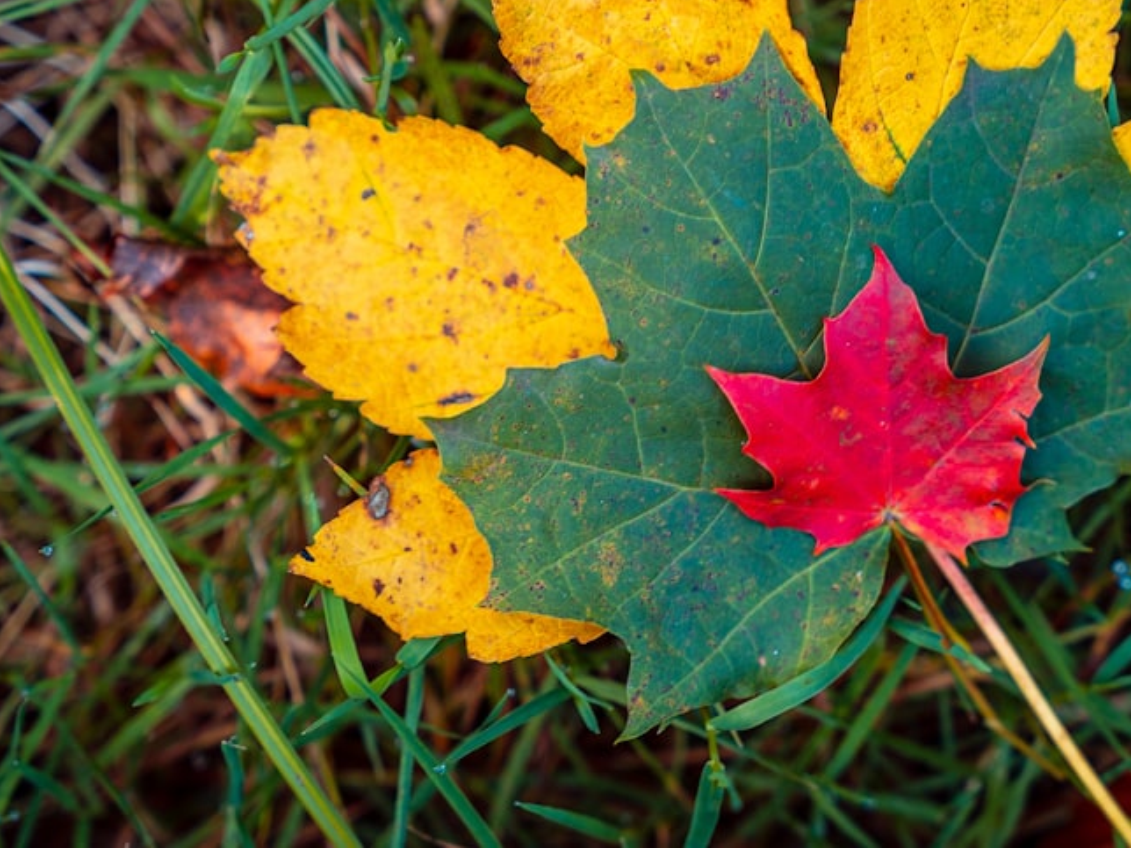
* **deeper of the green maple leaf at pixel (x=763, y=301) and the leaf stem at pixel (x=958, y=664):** the leaf stem
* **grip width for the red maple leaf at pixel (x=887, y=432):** 4.1 centimeters
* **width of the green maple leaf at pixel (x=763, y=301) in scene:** 10.4 centimeters
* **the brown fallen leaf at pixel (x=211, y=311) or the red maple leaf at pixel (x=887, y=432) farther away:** the brown fallen leaf
